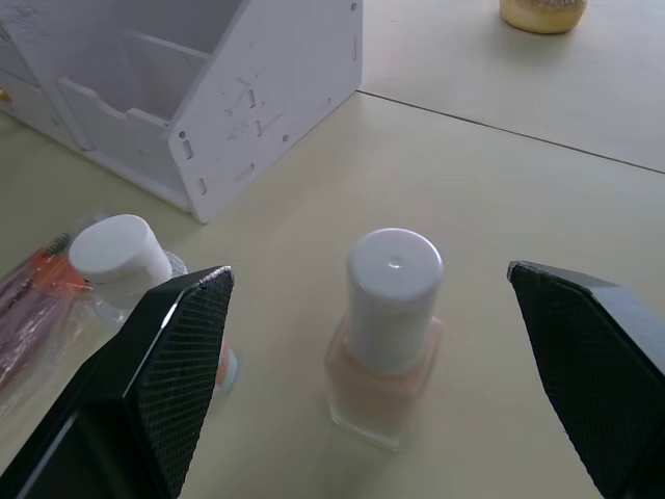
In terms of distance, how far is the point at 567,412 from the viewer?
0.252 ft

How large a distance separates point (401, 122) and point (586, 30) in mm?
249

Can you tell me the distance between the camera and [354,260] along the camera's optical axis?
103 mm

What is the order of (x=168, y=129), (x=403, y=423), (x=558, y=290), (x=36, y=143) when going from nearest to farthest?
(x=558, y=290) → (x=403, y=423) → (x=168, y=129) → (x=36, y=143)

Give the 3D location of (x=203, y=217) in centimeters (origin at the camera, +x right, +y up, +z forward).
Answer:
(-8.0, 1.7, 25.0)

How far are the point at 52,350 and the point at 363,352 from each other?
170mm

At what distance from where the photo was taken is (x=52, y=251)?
0.784 ft

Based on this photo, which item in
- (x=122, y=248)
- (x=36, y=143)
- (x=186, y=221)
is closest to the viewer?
(x=122, y=248)

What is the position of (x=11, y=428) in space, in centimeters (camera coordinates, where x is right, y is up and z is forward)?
(-14.2, -8.1, 17.7)

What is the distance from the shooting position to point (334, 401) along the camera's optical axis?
0.167 meters

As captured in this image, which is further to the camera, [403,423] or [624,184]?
[624,184]

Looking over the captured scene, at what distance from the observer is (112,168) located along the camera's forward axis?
10.76 inches

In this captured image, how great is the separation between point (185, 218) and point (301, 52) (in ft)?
0.433

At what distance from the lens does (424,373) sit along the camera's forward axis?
128 millimetres

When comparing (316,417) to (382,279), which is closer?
(382,279)

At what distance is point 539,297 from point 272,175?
22.3 cm

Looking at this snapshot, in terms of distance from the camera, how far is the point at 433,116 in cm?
32.0

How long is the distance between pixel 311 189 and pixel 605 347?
223mm

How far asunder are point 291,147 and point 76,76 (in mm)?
147

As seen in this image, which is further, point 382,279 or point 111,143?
point 111,143

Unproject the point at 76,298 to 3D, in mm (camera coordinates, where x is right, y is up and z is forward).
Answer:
(-140, -29, 218)

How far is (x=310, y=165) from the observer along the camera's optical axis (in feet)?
0.953

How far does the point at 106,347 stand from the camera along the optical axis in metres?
0.063
